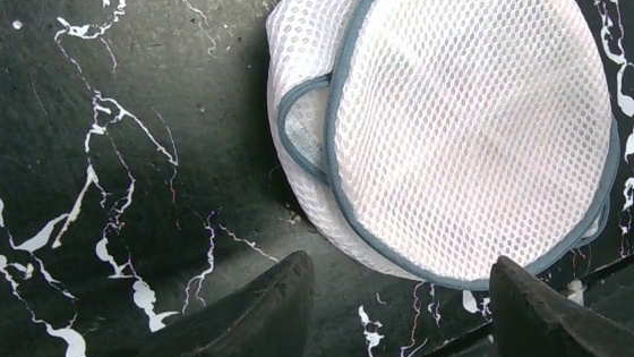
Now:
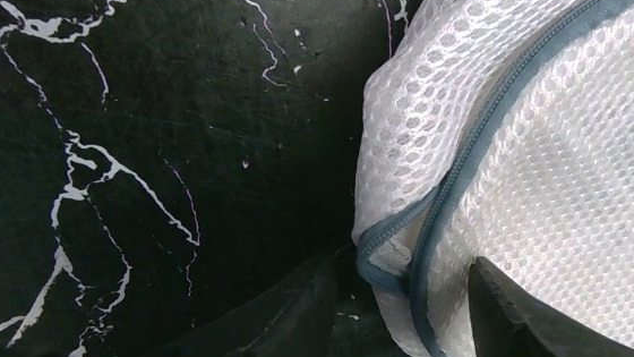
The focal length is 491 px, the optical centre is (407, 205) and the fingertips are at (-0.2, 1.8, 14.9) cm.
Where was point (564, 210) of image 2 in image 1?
[419, 113]
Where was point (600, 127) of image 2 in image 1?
[422, 46]
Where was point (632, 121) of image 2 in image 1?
[440, 44]
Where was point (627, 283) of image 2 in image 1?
[481, 170]
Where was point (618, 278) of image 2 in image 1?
[473, 166]
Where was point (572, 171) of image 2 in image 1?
[415, 80]
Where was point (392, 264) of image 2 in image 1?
[306, 147]
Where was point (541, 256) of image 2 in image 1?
[415, 151]
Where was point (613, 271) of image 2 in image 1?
[467, 161]
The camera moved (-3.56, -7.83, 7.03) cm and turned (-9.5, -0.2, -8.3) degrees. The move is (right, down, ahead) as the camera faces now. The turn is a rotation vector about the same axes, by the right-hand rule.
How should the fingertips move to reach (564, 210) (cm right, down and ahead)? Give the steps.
In image 1: (419, 113)
Lens distortion: small
Corrected for the turn = (419, 113) rotated by (9.5, 0.2, 8.3) degrees = (441, 28)
Parallax in y = 28 − 210 = -182 px
Pixels from centre = 28 − 205 = -177 px
Depth = (focal length × move down − pixels from centre × move ahead) / parallax = (491 × (-7.83) − (-177) × 7.03) / (-182) = (-3844.53 − (-1244.31)) / (-182) = -2600.22 / (-182) = 14.3 cm
Right of the camera = (x − centre x) × depth / focal length = (564 − 407) × 14.3 / 491 = 4.6 cm
Down from the camera = (y − centre y) × depth / focal length = (210 − 205) × 14.3 / 491 = 0.1 cm
From the fingertips = (right, down, depth) − fingertips = (4.6, 0.1, 14.3) − (-0.2, 1.8, 14.9) = (4.8, -1.7, -0.6) cm
Between the fingers? maybe
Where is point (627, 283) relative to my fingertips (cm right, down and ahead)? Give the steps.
In image 1: (481, 170)
Lens distortion: small
Corrected for the turn = (481, 170) rotated by (9.5, 0.2, 8.3) degrees = (495, 98)
Parallax in y = 98 − 283 = -185 px
Pixels from centre = 98 − 205 = -107 px
Depth = (focal length × move down − pixels from centre × move ahead) / parallax = (491 × (-7.83) − (-107) × 7.03) / (-185) = (-3844.53 − (-752.21)) / (-185) = -3092.32 / (-185) = 16.7 cm
Right of the camera = (x − centre x) × depth / focal length = (627 − 407) × 16.7 / 491 = 7.5 cm
Down from the camera = (y − centre y) × depth / focal length = (283 − 205) × 16.7 / 491 = 2.7 cm
From the fingertips = (right, down, depth) − fingertips = (7.5, 2.7, 16.7) − (-0.2, 1.8, 14.9) = (7.7, 0.9, 1.8) cm
Between the fingers? no
